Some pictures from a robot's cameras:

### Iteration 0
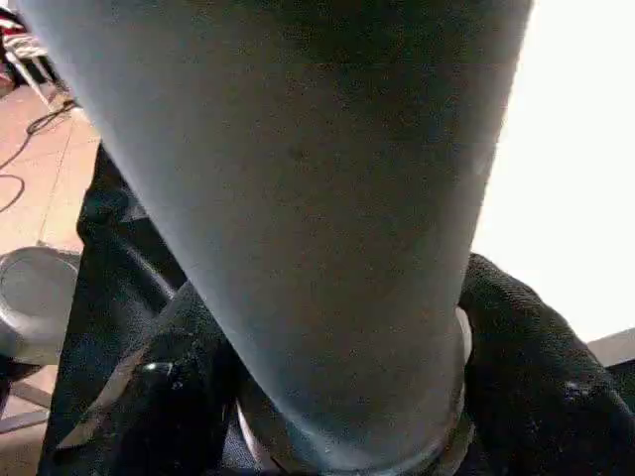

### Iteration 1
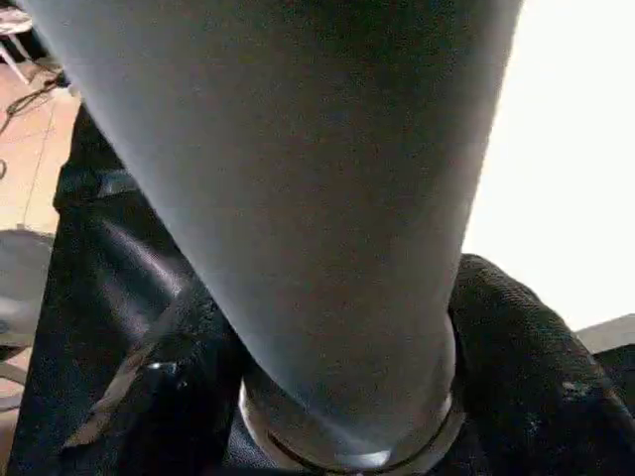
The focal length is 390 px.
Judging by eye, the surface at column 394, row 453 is 88 millimetres from the camera.
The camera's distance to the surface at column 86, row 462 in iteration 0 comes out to 54 millimetres.
